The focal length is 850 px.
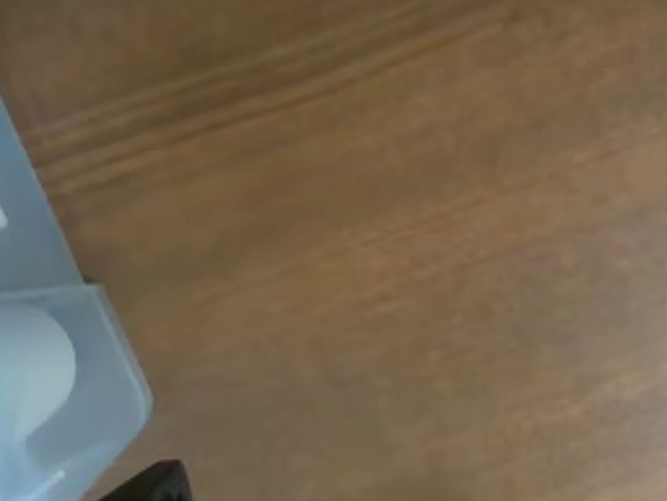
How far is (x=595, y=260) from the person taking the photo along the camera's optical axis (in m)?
0.379

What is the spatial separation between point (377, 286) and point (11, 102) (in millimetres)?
192

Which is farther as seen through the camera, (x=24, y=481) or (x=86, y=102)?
(x=86, y=102)

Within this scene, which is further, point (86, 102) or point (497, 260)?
point (86, 102)

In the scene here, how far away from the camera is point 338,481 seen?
41.6 cm

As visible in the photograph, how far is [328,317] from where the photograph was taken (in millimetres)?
407

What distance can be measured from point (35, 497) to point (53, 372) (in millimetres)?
106

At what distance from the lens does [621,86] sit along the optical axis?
0.368 m

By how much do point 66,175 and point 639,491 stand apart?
0.310 meters

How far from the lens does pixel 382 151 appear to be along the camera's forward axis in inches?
15.48

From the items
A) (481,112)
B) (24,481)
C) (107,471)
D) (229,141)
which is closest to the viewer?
(24,481)

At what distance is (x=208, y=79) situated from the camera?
15.96 inches

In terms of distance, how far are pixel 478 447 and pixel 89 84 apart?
0.250 metres

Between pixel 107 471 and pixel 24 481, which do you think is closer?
pixel 24 481

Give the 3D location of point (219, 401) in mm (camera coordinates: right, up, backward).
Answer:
(-52, -71, -422)

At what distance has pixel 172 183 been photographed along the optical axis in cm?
41.5

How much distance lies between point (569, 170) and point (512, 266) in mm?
52

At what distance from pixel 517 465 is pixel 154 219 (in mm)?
207

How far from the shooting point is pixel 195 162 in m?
0.411

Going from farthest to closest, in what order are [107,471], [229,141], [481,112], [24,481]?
1. [107,471]
2. [229,141]
3. [481,112]
4. [24,481]

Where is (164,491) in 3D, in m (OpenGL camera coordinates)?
(-0.017, -0.025, -0.094)

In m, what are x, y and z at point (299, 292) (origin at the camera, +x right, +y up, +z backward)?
(-0.014, -0.019, -0.409)

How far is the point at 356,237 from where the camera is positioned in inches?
15.76
